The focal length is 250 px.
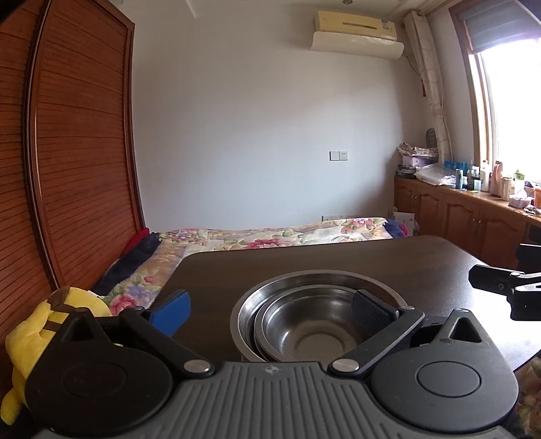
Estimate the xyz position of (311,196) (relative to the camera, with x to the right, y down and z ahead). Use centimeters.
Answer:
(34.3, -35.3, 226.3)

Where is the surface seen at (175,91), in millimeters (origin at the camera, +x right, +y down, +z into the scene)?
(-889, -1309, 1893)

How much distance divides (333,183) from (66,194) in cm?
205.1

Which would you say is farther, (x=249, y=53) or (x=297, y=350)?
(x=249, y=53)

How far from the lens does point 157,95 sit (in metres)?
1.888

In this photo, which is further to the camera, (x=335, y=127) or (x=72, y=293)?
(x=335, y=127)

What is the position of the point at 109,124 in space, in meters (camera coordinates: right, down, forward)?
(-0.792, -0.533, 0.937)

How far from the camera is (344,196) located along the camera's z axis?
226.8cm

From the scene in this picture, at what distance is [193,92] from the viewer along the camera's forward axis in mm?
1911

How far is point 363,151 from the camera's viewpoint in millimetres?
2146

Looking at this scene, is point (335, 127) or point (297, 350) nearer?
point (297, 350)

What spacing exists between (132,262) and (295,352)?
3.176 ft

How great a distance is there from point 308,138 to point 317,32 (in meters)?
0.989

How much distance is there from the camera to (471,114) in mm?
1356

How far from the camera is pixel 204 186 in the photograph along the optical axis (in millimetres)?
2190

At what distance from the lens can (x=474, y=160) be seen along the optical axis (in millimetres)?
1457

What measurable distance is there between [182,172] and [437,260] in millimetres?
2145

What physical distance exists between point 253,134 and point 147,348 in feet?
7.226

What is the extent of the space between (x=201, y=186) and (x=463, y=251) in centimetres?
208.9

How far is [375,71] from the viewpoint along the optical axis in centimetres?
189.3

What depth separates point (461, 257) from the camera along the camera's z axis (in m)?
0.465

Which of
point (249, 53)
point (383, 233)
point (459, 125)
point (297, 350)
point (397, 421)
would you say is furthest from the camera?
point (249, 53)

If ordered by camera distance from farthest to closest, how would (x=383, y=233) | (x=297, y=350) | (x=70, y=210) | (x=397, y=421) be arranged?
(x=383, y=233)
(x=70, y=210)
(x=297, y=350)
(x=397, y=421)
